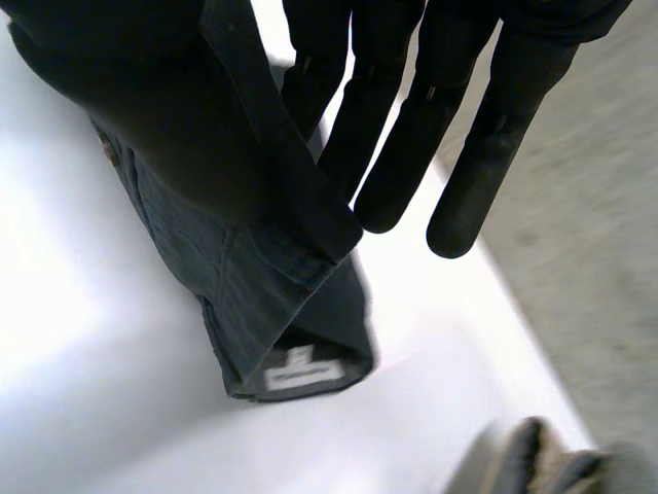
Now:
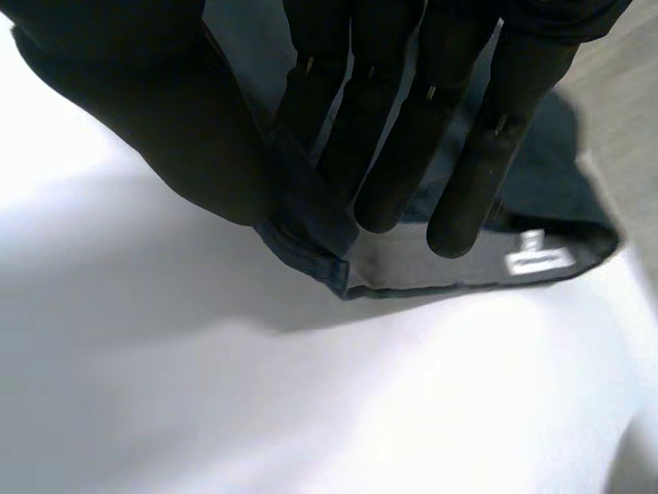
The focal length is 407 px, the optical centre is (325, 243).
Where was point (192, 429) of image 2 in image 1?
[136, 434]
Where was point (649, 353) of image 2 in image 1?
[519, 371]
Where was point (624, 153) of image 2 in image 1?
[496, 213]
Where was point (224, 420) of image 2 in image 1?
[156, 428]
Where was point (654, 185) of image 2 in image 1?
[518, 237]
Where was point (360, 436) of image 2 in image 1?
[248, 437]
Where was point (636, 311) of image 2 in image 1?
[511, 338]
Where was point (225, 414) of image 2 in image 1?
[157, 424]
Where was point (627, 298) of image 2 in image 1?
[502, 328]
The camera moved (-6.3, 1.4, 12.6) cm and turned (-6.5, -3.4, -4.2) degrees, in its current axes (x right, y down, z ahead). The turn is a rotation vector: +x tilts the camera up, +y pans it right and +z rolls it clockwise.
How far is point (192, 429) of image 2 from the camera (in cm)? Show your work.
Match in image 1: (136, 434)
Lens distortion: small
Without the rotation = (136, 434) rotated by (6.5, 3.4, 4.2) degrees = (161, 364)
Shift in y = 364 - 429 = -65 px
Pixels from centre = 364 - 243 = 121 px
Depth = (focal length * move down - pixels from centre * move ahead) / shift = (407 * 1.4 - 121 * 12.6) / (-65) = (569.8 - 1524.6) / (-65) = -954.8 / (-65) = 14.7 cm
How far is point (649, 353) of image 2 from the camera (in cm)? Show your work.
Match in image 1: (519, 371)
Lens distortion: small
Without the rotation = (519, 371) rotated by (6.5, 3.4, 4.2) degrees = (535, 339)
Shift in x = 535 - 649 = -114 px
Pixels from centre = 535 - 325 = 210 px
Depth = (focal length * move right - pixels from centre * move ahead) / shift = (407 * (-6.3) - 210 * 12.6) / (-114) = (-2564.1 - 2646) / (-114) = -5210.1 / (-114) = 45.7 cm
